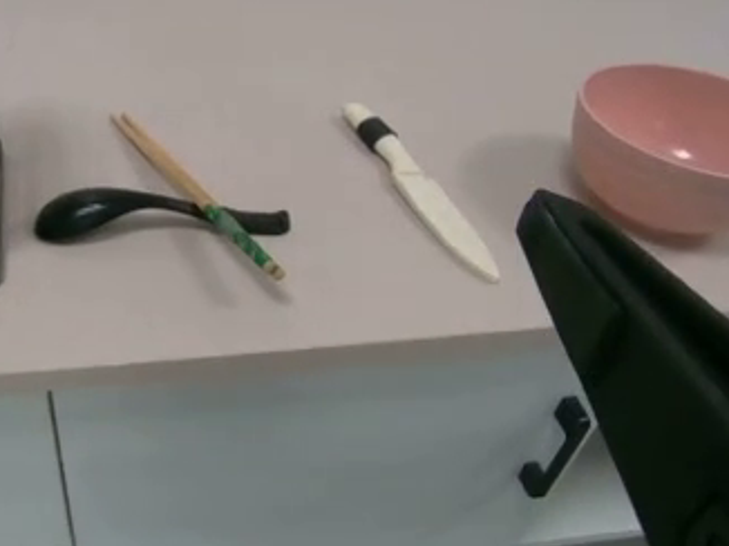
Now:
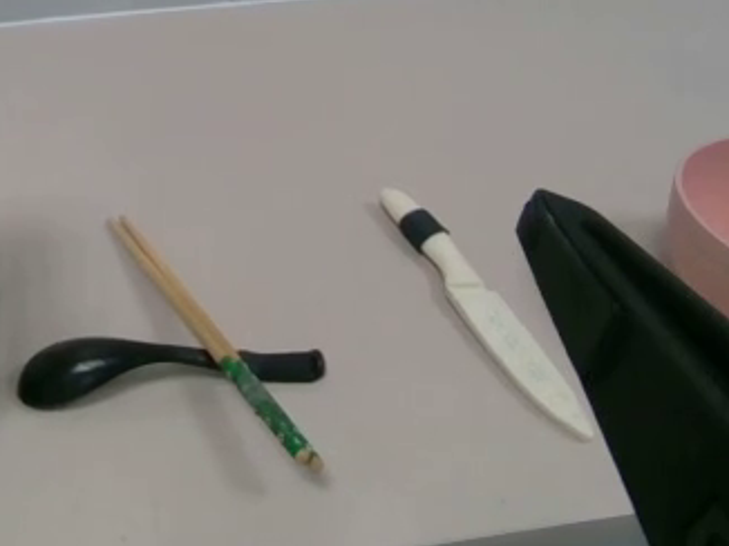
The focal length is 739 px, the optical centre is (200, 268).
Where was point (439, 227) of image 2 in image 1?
[389, 130]
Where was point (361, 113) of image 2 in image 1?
[331, 51]
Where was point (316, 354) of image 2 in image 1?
[283, 214]
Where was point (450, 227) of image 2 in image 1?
[396, 130]
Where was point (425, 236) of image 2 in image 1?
[377, 137]
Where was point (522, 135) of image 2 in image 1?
[467, 74]
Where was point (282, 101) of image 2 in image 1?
[263, 39]
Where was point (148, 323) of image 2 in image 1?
[143, 184]
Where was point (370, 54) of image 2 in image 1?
[341, 8]
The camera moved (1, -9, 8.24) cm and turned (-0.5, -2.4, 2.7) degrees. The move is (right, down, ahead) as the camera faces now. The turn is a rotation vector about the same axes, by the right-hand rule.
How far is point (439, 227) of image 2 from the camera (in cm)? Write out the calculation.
In image 1: (389, 130)
Lens distortion: small
Corrected for the turn = (389, 130) rotated by (0.5, 2.4, -2.7) degrees = (416, 112)
Parallax in y = 112 - 227 = -115 px
Pixels from centre = 112 - 268 = -156 px
Depth = (focal length * move down - pixels from centre * move ahead) / parallax = (739 * (-9) - (-156) * 8.24) / (-115) = (-6651 - (-1285.44)) / (-115) = -5365.56 / (-115) = 46.7 cm
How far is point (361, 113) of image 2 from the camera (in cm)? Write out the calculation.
In image 1: (331, 51)
Lens distortion: small
Corrected for the turn = (331, 51) rotated by (0.5, 2.4, -2.7) degrees = (353, 35)
Parallax in y = 35 - 113 = -78 px
Pixels from centre = 35 - 268 = -233 px
Depth = (focal length * move down - pixels from centre * move ahead) / parallax = (739 * (-9) - (-233) * 8.24) / (-78) = (-6651 - (-1919.92)) / (-78) = -4731.08 / (-78) = 60.7 cm
